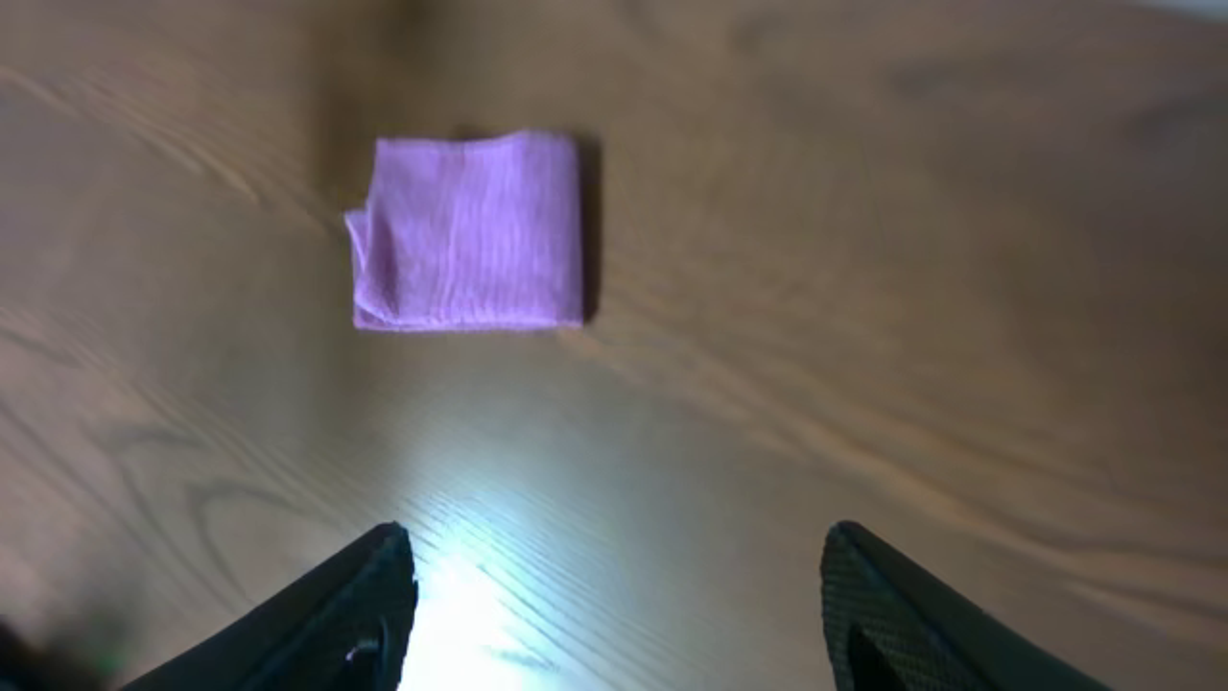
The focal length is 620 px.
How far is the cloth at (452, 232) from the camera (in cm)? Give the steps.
Real size: about 14.9 cm
Edges: (352, 236), (580, 229)
Size in the image = sqrt((580 - 352)^2 + (236 - 229)^2) = 228 px
Depth = focal length * real size / size in the image = 620 * 14.9 / 228 = 40.5 cm
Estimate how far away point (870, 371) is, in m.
0.371
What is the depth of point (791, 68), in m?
0.414
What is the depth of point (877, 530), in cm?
35.5
